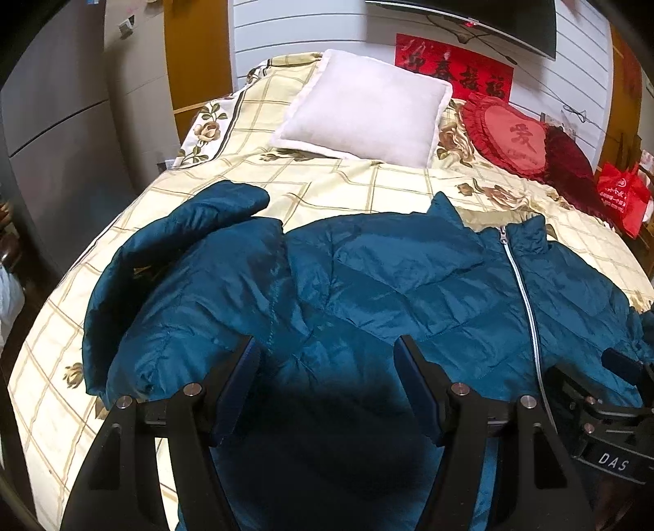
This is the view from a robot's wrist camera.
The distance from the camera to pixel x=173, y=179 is 403 mm.
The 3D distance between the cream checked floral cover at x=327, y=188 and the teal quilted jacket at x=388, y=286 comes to 228 mm.
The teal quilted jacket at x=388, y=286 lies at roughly 223 mm from the camera.
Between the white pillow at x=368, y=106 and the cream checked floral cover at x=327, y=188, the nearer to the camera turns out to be the cream checked floral cover.
